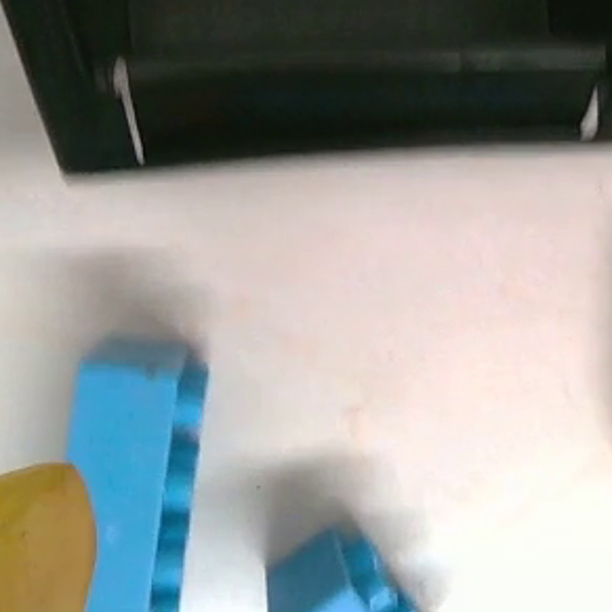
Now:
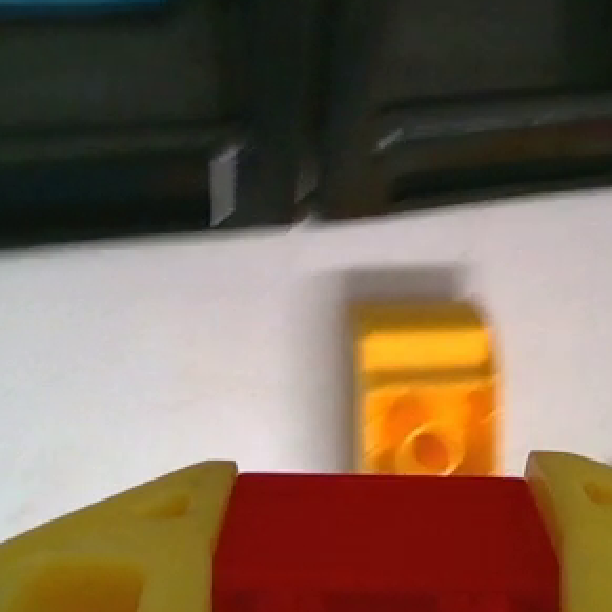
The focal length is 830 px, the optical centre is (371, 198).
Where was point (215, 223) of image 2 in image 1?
[586, 136]
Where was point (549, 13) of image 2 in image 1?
out of view
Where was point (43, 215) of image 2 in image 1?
[434, 118]
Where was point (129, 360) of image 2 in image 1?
[455, 274]
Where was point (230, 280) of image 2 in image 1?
[548, 204]
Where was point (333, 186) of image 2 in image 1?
out of view
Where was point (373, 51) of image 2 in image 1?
out of view
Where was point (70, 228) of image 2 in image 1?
[452, 132]
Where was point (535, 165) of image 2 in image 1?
out of view
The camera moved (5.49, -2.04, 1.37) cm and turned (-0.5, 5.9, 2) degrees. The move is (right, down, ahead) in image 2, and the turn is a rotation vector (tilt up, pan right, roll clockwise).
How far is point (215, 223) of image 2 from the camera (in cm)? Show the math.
In image 1: (586, 136)
Lens distortion: small
Corrected for the turn = (586, 136) rotated by (0.5, -5.9, -2) degrees = (495, 124)
Disparity in x = 495 - 215 = 280 px
Pixels from centre = 495 - 371 = 124 px
Depth = (focal length × move right - pixels from centre × move ahead) / disparity = (830 × 5.49 - 124 × 1.37) / 280 = (4556.7 - 169.88) / 280 = 4386.82 / 280 = 15.7 cm
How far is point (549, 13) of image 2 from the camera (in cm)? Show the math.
In image 1: out of view, so can't triangulate
Depth ≈ 20.7 cm
